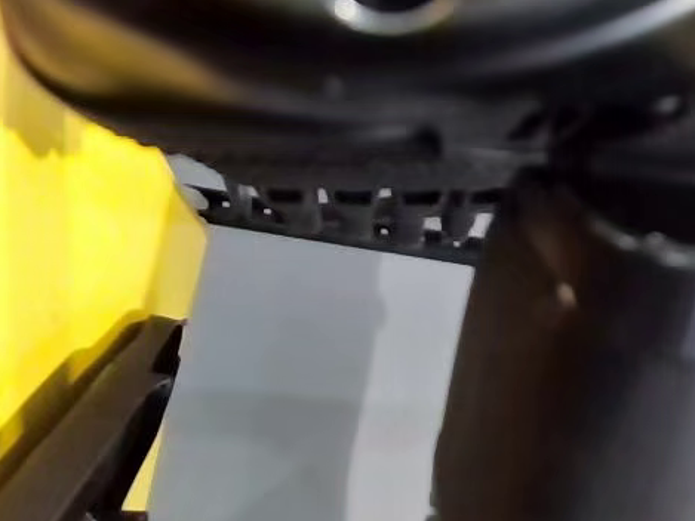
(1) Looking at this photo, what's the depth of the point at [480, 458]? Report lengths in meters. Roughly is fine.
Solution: Around 0.06 m.
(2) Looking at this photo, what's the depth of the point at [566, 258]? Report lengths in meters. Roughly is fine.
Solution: Around 0.05 m.
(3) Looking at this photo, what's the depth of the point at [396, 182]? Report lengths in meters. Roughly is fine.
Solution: Around 0.08 m.
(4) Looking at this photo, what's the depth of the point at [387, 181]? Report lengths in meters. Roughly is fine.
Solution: Around 0.07 m.
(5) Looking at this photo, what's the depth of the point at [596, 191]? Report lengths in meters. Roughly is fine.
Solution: Around 0.05 m.
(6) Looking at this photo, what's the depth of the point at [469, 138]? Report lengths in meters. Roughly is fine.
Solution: Around 0.06 m.
